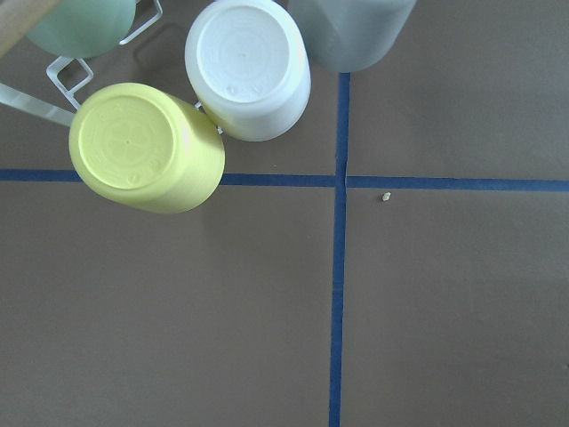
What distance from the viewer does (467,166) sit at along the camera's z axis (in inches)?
13.96

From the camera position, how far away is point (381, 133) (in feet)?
1.153

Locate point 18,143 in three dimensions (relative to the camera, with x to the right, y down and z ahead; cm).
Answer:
(-22.2, -6.0, 34.4)

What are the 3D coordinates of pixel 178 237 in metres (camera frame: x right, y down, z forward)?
(-0.090, 0.018, 0.350)

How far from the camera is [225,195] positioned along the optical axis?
350 millimetres

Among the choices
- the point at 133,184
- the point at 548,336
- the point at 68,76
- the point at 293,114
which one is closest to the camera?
the point at 133,184

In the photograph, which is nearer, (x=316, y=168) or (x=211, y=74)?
(x=211, y=74)

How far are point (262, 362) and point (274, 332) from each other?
28 mm

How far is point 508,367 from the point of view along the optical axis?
0.363 metres

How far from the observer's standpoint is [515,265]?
14.14 inches

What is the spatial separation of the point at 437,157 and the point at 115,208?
10.91 inches

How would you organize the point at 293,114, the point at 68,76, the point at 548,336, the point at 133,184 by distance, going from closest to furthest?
the point at 133,184 < the point at 293,114 < the point at 68,76 < the point at 548,336

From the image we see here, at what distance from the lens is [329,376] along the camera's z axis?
0.358m

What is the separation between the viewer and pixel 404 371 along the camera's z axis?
36.0 cm

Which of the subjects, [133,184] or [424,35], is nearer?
[133,184]

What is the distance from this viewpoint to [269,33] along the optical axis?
0.630 ft

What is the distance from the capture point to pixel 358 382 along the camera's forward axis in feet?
1.179

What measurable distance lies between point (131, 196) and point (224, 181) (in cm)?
15.9

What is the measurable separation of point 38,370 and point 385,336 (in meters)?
0.298

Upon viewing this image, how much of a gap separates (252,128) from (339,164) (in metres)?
0.135

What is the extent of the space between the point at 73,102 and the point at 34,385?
242 mm

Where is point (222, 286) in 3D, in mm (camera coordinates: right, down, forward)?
(-53, 60, 353)

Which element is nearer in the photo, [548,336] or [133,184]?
[133,184]
